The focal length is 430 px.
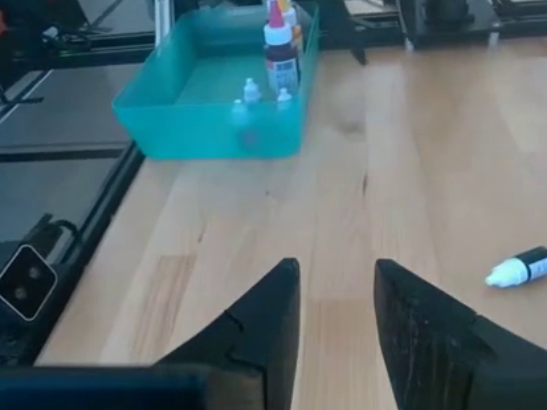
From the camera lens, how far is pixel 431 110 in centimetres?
45.7

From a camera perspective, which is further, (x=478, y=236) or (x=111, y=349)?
(x=478, y=236)

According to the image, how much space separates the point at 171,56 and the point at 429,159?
13.20 inches

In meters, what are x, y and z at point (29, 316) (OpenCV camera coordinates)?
(-0.171, 0.079, 0.310)

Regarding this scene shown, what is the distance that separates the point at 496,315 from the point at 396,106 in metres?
0.270

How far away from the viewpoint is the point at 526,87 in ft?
1.515

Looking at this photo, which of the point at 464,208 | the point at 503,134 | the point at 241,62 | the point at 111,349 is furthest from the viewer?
the point at 241,62

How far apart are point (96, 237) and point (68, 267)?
0.151 ft

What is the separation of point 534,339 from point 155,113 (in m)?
0.359

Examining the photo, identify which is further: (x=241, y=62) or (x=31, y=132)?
(x=31, y=132)

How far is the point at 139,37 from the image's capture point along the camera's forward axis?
2.192 ft

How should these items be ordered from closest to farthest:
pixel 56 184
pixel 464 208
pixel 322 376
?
pixel 322 376 → pixel 464 208 → pixel 56 184

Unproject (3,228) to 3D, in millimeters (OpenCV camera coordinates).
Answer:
(-1035, 89, 1698)

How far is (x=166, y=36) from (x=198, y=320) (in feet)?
1.239

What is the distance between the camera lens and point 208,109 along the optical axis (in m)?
0.399

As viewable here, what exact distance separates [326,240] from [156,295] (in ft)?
0.453

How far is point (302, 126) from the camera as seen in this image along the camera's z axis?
0.434m

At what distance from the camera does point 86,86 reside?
2.596 meters

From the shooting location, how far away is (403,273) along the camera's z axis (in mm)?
94

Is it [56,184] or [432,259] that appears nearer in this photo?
[432,259]

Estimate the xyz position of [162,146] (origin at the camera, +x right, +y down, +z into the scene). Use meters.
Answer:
(-0.112, -0.060, 0.444)

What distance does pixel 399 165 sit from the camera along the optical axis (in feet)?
1.302

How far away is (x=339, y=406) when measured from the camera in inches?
9.73
